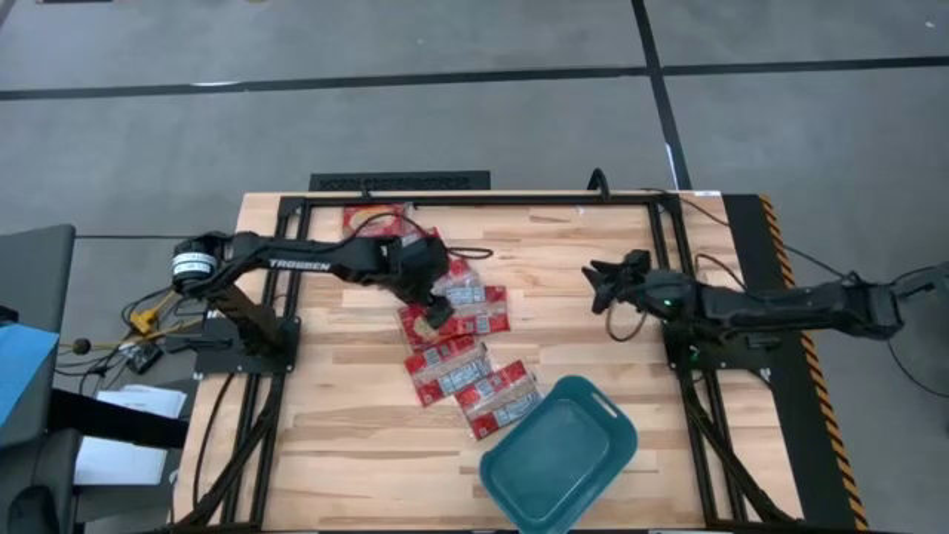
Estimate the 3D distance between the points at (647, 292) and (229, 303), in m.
0.74
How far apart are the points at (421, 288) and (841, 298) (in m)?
0.69
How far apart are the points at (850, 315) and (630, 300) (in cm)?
33.7
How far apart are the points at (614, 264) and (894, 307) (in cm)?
44.6
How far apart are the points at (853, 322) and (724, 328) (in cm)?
19.0
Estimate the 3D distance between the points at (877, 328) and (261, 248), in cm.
94.6
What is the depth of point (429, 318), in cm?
88.4
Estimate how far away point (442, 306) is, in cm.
87.9
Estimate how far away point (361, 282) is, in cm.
78.2
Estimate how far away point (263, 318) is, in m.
0.90
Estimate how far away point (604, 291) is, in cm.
87.4
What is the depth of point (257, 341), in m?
0.90
